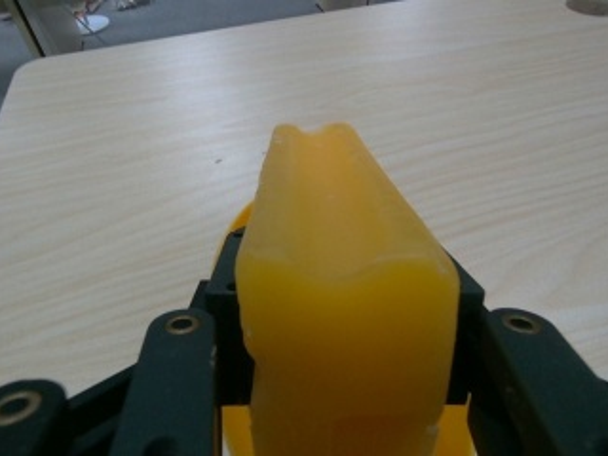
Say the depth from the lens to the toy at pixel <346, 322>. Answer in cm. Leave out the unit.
6.5
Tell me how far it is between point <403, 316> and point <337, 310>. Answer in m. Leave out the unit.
0.011
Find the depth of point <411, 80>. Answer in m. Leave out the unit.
0.330
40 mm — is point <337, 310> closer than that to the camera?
no
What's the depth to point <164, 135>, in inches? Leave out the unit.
11.2
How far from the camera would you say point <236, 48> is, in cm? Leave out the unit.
37.1
